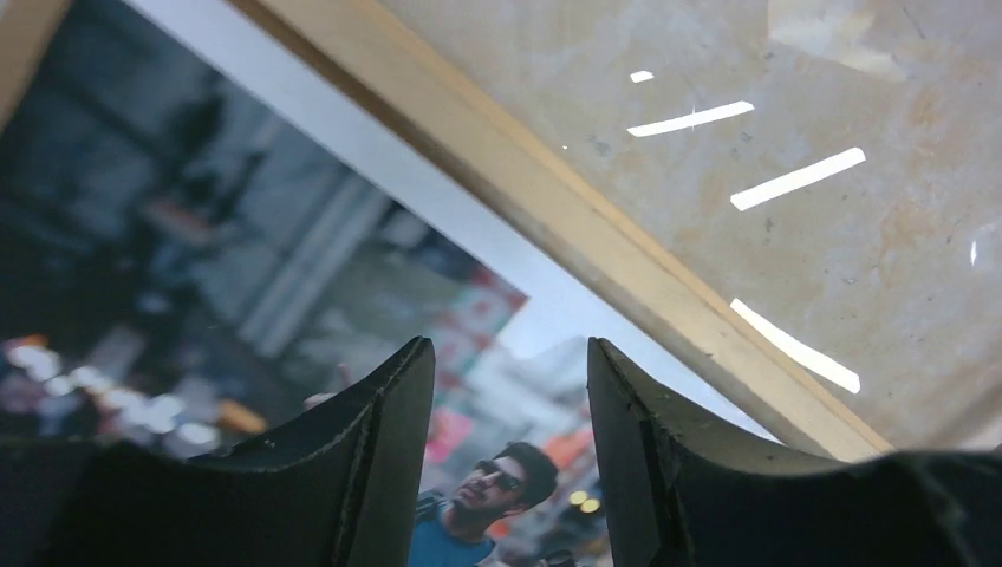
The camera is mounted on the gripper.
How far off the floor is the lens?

approx. 18.0 cm

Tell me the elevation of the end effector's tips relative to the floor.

approx. 5.1 cm

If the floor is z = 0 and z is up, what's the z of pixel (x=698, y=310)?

approx. 1.7 cm

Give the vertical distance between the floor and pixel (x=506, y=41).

approx. 0.0 cm

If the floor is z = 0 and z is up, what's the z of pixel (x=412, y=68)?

approx. 1.6 cm

